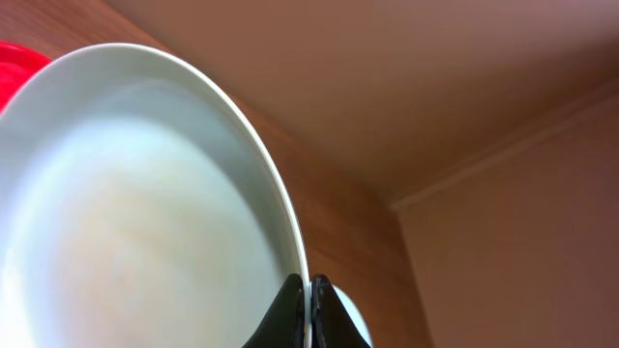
Q1. depth of the tilted plate near (145, 213)
Measure in mm.
A1. 120 millimeters.

Q2. Please determine how far apart the spot at pixel (377, 168) and the tilted plate near (145, 213) are. Measure in mm.
A2. 683 millimeters.

Q3. What's the camera's distance to the spot at pixel (110, 191)? Measure in mm.
A3. 123 millimeters.

Q4. Let me know the depth of the spot at pixel (468, 272). Measure in mm.
A4. 666 millimeters.

Q5. Estimate how far from the lens the spot at pixel (409, 26) is. Measure in mm.
A5. 507 millimeters.

Q6. how far is the spot at pixel (110, 191) from the spot at pixel (297, 43) in real life
Measure in mm.
A6. 456 millimeters.

